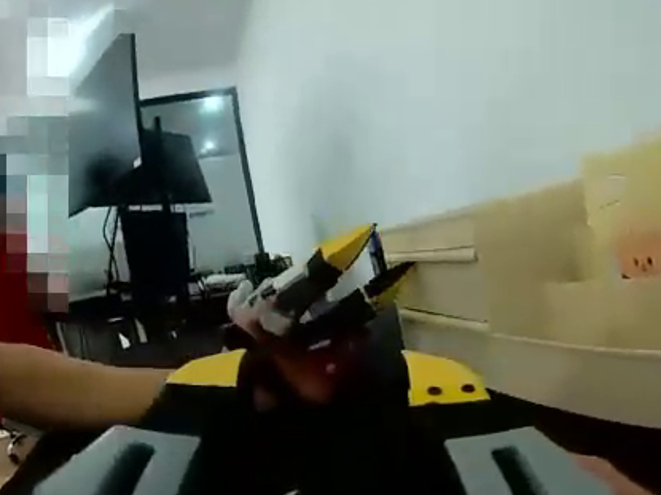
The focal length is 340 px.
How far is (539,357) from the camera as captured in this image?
0.598ft

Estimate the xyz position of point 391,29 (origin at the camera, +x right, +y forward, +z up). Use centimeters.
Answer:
(13.6, 61.7, 47.4)

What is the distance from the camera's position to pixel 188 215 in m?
2.487

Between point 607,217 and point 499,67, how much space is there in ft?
1.109

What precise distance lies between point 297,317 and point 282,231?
163.7cm

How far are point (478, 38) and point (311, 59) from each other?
0.763 meters

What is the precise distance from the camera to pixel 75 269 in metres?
1.995

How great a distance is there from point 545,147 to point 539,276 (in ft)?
0.834

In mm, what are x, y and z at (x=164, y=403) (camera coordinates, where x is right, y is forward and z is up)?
(-41, 71, -41)

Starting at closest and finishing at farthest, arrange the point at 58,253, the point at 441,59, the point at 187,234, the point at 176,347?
the point at 441,59, the point at 176,347, the point at 187,234, the point at 58,253

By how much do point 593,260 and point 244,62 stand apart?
239.3cm

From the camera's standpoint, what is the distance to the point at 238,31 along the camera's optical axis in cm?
186.9

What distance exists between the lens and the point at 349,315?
312mm

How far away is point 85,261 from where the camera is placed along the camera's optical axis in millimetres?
2023

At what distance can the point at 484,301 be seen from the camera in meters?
0.224

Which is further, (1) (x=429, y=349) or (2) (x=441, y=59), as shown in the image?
(2) (x=441, y=59)

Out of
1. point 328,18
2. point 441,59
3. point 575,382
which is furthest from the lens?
point 328,18

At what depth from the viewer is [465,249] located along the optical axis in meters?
0.229

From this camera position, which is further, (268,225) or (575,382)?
(268,225)

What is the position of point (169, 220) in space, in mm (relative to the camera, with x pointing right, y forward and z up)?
(-585, 1126, 84)

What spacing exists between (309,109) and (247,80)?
1.170m

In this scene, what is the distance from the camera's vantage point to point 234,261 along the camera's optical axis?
101.71 inches

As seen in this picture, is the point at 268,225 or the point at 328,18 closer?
the point at 328,18
